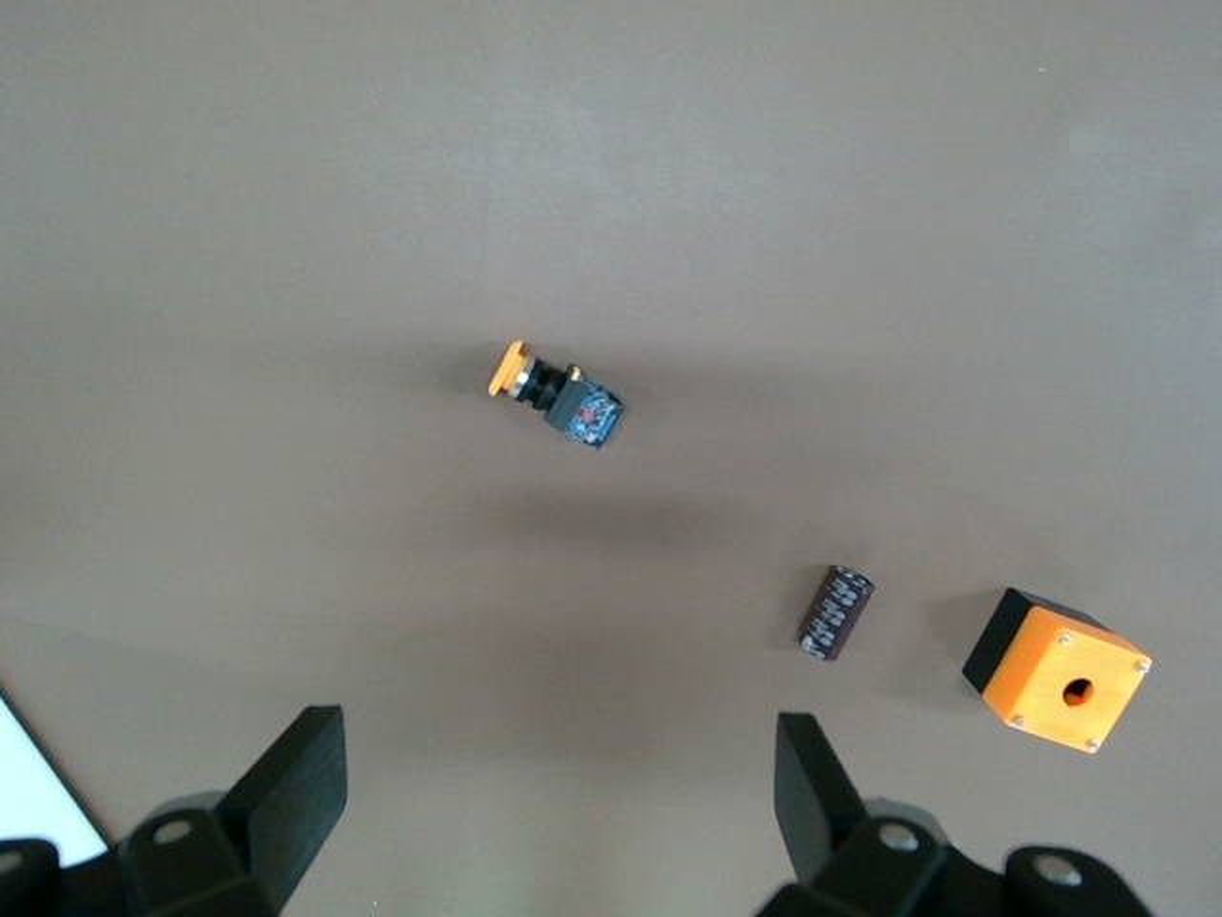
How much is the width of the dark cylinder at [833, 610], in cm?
about 3.2 cm

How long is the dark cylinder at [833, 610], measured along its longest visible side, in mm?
about 67 mm

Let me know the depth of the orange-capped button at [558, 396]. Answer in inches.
about 18.1 in

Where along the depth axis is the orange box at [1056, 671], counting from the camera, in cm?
about 48.2 cm

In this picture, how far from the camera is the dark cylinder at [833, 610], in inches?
about 20.0 in

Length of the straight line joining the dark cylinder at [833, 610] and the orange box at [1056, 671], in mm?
about 147 mm

